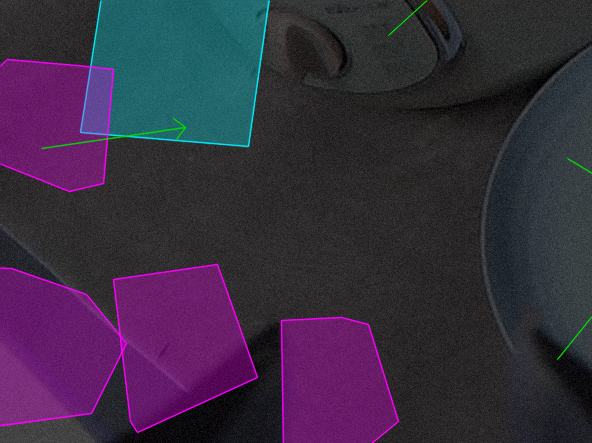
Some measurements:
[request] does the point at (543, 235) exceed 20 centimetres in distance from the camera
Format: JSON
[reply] {"estimate": true}
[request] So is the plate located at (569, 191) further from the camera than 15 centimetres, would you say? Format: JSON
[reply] {"estimate": true}
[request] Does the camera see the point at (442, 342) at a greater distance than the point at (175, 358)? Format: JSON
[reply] {"estimate": false}
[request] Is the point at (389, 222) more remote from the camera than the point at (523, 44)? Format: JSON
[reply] {"estimate": true}
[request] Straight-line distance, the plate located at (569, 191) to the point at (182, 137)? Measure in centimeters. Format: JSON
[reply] {"estimate_cm": 22.4}
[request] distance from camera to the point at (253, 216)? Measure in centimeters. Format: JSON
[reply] {"estimate_cm": 41.9}
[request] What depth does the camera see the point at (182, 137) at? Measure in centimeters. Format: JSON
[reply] {"estimate_cm": 46.7}
